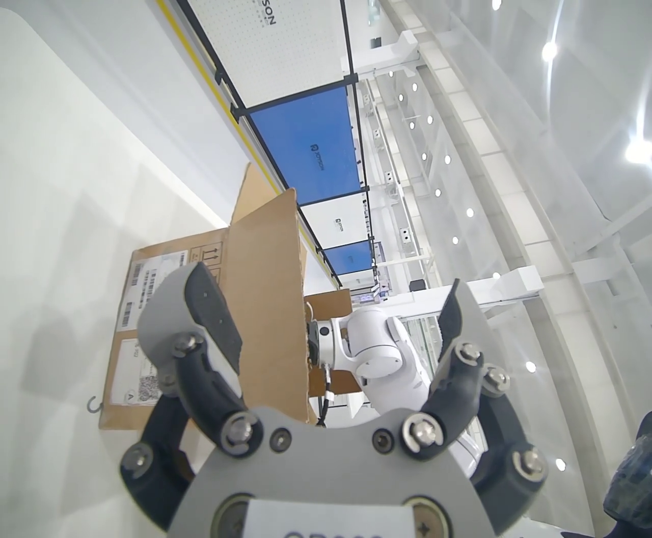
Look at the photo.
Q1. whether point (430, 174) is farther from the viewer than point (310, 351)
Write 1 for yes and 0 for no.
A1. 1

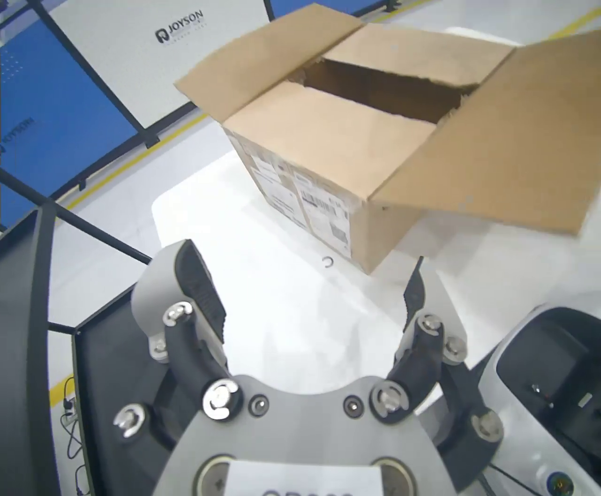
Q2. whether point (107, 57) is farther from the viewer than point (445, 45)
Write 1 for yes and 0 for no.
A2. 1

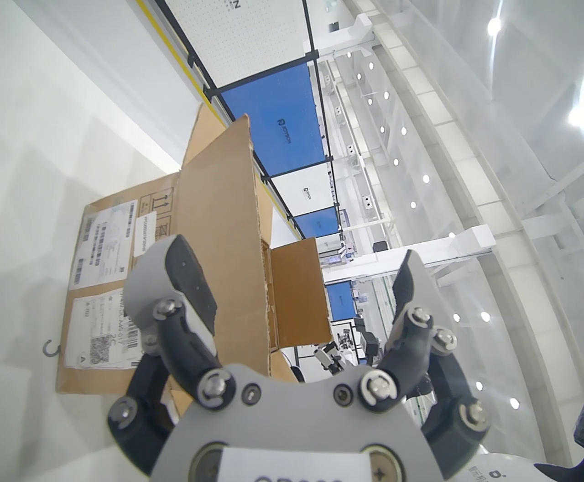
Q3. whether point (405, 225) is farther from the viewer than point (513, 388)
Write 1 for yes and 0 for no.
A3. 1

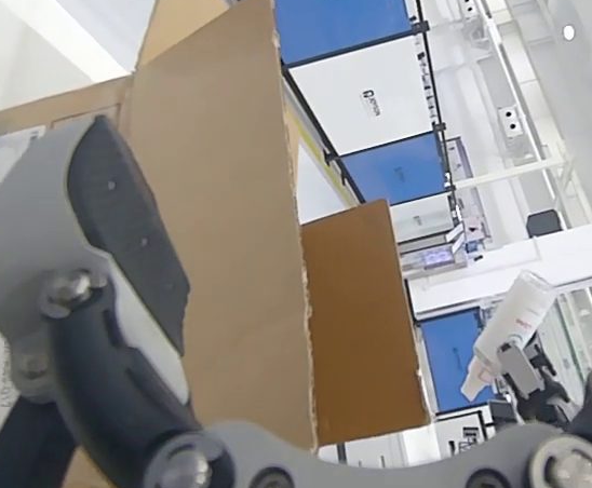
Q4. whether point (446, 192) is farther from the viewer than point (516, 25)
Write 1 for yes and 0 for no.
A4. 0

